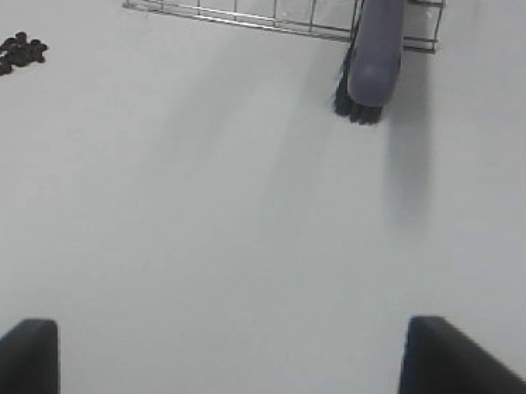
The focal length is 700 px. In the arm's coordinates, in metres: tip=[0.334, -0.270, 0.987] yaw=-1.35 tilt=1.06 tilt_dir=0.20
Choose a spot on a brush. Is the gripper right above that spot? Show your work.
Brush: pixel (376, 10)
Where the gripper would land: below the picture
Offset right in the picture ≈ 0.112 m
Offset up in the picture ≈ 0.341 m
Picture right, in the arm's axes = (cos(yaw), sin(yaw)) = (cos(-1.35), sin(-1.35)) = (0.219, -0.976)
Picture up, in the arm's axes = (-sin(yaw), cos(yaw)) = (0.976, 0.219)
Move = offset right * picture right + offset up * picture up = 0.112 * (0.219, -0.976) + 0.341 * (0.976, 0.219) = (0.357, -0.035) m
Target = tip + move = (0.334, -0.270) + (0.357, -0.035) = (0.691, -0.305) m
Length of the move = sqrt(0.357^2 + (-0.035)^2) = 0.359 m
Lined up (within 0.02 m)? 0.359 >= 0.02, so no
